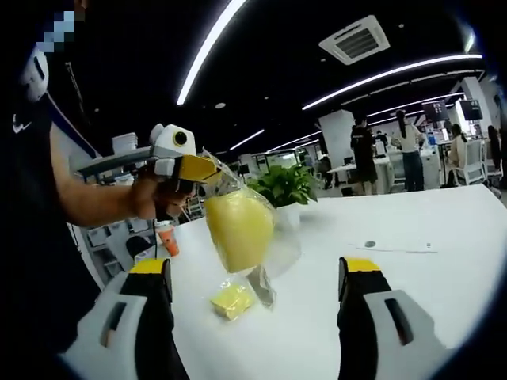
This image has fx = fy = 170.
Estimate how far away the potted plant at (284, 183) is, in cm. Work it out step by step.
Actual size ≈ 23.5 cm
Opposite edges: (269, 169), (307, 203)
Size in pixels = √((307 - 269)² + (203 - 169)²) = 51 px
Depth = focal length · actual size / size in pixels = 170 · 23.5 / 51 = 78.3 cm
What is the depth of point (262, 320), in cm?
28.3
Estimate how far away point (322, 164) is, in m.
5.352
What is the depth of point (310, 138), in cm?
581.1
